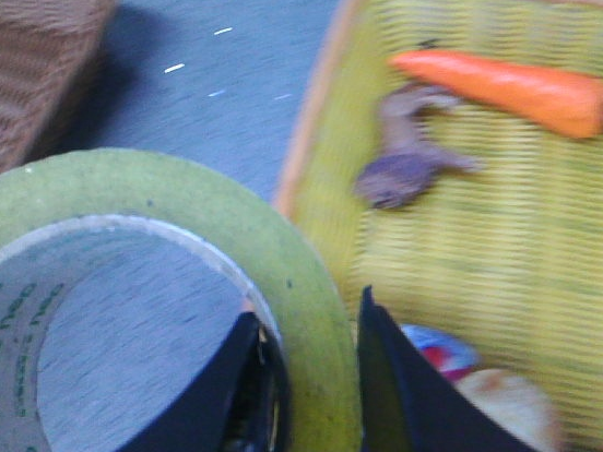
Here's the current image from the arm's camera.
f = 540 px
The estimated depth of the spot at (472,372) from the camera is 268 mm.
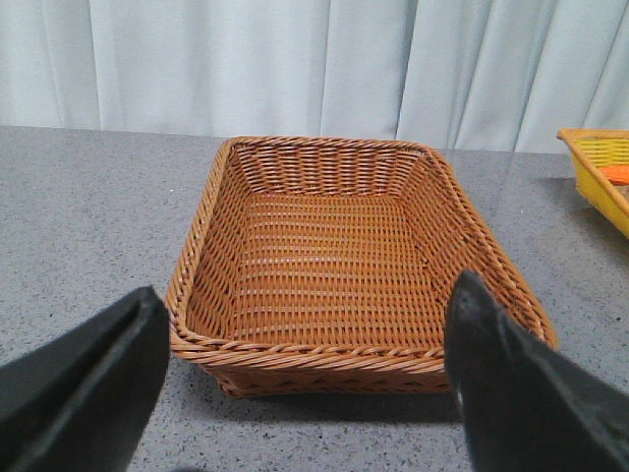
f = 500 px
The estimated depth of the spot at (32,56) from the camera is 662 mm.
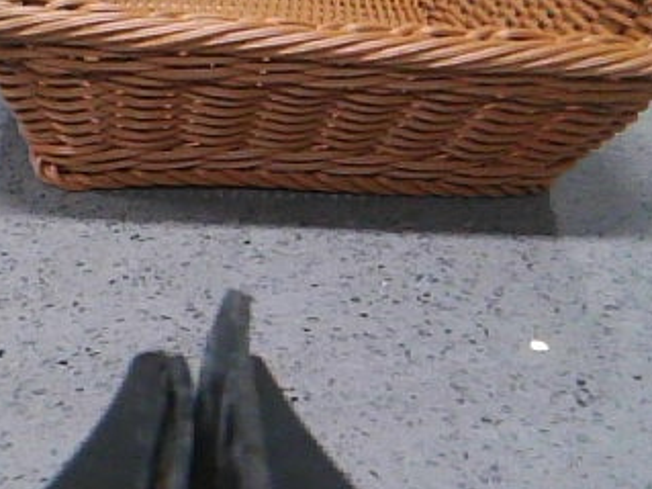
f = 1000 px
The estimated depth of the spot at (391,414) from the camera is 239 mm.
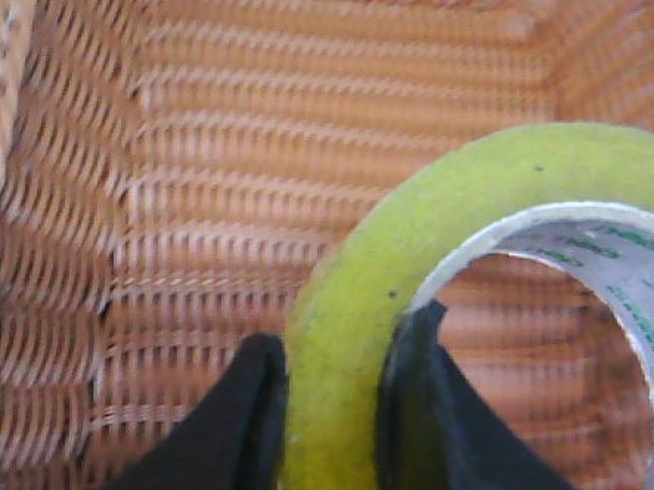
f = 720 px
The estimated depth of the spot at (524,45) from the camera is 315 mm.
